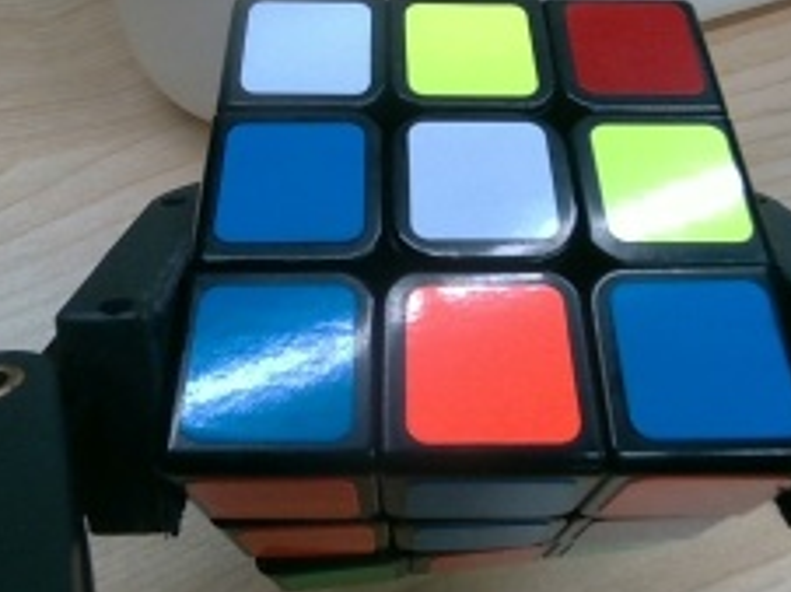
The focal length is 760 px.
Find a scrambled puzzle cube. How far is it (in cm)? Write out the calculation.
Position in the image: (495, 380)
Opposite edges: (190, 292), (775, 292)
Size in pixels = 775 − 190 = 585 px
Physical size ≈ 5.9 cm
Distance from the camera = focal length × physical size ÷ size in pixels = 760 × 5.9 ÷ 585 = 7.7 cm
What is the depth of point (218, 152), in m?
0.09
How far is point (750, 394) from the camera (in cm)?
7.0
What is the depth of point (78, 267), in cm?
17.2
